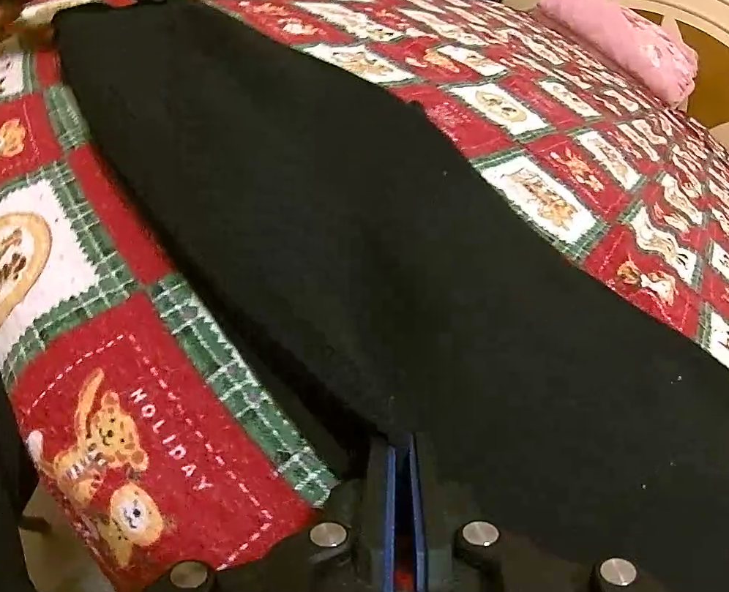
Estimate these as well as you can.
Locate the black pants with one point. x=390, y=261
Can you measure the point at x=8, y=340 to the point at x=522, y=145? approximately 346 mm
